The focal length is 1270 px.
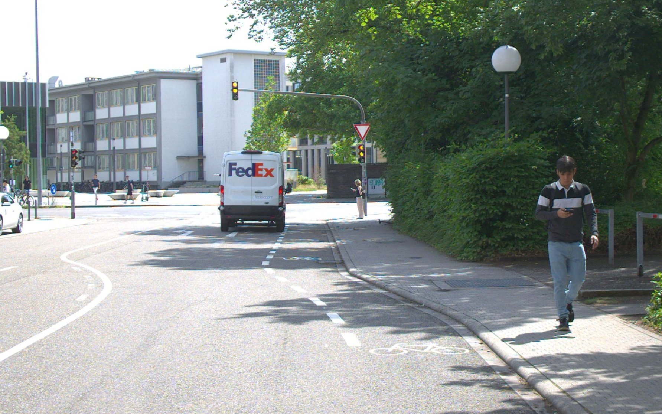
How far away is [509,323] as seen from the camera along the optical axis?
529 inches

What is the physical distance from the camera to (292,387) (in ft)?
31.3

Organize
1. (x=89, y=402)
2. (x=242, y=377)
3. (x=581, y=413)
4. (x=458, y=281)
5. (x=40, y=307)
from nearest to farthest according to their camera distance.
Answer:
(x=581, y=413) < (x=89, y=402) < (x=242, y=377) < (x=40, y=307) < (x=458, y=281)

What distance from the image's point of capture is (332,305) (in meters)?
16.0

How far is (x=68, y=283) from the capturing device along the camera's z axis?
19485 mm

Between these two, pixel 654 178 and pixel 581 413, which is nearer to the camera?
pixel 581 413

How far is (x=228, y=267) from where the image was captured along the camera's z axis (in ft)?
76.4

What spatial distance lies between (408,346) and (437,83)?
17.2 metres

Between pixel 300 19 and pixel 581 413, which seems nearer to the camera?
pixel 581 413

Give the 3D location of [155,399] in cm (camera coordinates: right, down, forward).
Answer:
(-125, 136, 905)

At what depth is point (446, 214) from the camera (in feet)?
98.6

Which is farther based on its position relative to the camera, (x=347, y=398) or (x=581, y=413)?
(x=347, y=398)

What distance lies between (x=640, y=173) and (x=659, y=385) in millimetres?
18268

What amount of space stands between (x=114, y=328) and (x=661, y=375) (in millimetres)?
6135

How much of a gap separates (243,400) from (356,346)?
2941 mm

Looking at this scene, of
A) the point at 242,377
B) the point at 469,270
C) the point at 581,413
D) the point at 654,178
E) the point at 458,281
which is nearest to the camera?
the point at 581,413

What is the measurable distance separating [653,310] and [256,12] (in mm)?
31314

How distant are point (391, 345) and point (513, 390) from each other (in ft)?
8.96

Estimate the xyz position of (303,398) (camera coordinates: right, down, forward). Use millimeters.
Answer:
(-193, 1343, 8999)

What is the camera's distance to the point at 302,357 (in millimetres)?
11223

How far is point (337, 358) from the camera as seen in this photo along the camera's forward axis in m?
11.3

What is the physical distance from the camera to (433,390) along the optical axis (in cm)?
960

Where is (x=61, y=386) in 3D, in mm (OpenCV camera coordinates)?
(-1995, 1323, 9418)
